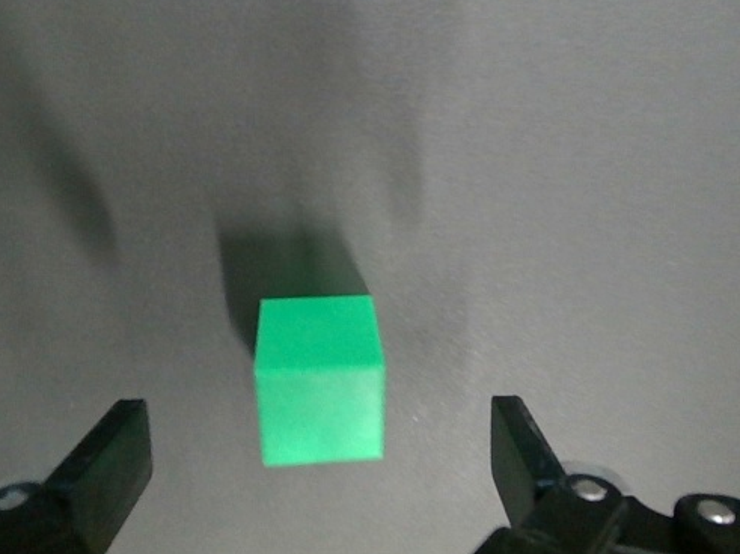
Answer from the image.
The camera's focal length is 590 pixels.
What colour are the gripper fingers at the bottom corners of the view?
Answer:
The gripper fingers are black.
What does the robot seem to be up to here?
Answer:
It seems to be lining up its open gripper to pick up the green cube.
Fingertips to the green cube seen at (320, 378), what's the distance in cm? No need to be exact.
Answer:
Approximately 2cm.
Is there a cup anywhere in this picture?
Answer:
No, there isn't a cup in the picture.
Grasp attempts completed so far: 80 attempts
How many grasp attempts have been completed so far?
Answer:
80 attempts
